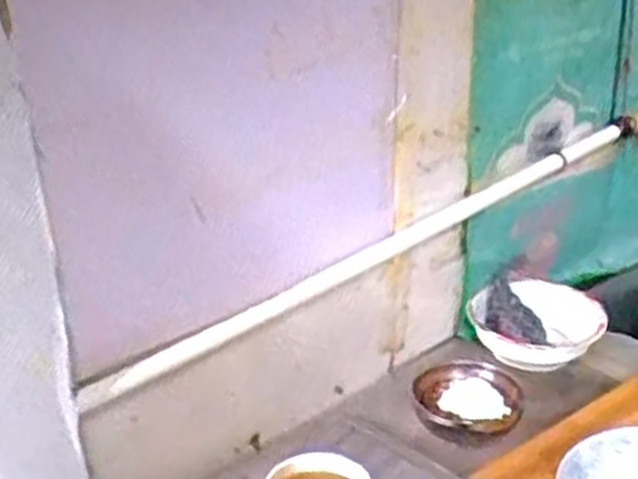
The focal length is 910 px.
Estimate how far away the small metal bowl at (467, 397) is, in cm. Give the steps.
Edges: (412, 390), (522, 401)
Actual size ≈ 11.3 cm
Size in pixels = √((522 − 412)² + (401 − 390)²) = 111 px
Depth = focal length × actual size ÷ size in pixels = 910 × 11.3 ÷ 111 = 92.6 cm
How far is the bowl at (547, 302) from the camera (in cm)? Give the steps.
Edges: (468, 319), (608, 319)
Actual size ≈ 16.6 cm
Size in pixels = 608 − 468 = 140 px
Depth = focal length × actual size ÷ size in pixels = 910 × 16.6 ÷ 140 = 107.9 cm
